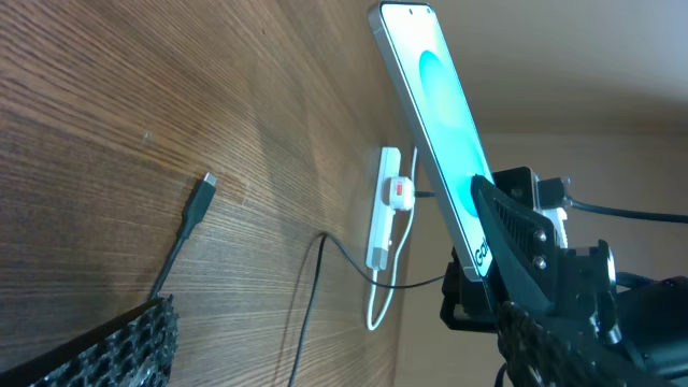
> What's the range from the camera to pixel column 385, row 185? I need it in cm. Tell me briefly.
Relative to the camera, pixel column 385, row 185 sits at a depth of 56.6 centimeters.
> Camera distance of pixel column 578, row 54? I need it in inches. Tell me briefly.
Looking through the camera, pixel column 578, row 54 is about 24.5 inches away.
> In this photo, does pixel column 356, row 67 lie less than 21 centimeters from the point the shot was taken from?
Nope.
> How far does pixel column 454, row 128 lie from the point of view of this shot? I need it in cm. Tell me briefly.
Relative to the camera, pixel column 454, row 128 sits at a depth of 18.8 centimeters.
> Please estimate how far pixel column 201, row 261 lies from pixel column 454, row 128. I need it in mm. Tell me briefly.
As the crow flies, pixel column 201, row 261 to pixel column 454, row 128 is 167 millimeters.
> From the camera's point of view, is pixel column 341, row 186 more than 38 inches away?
Nope.
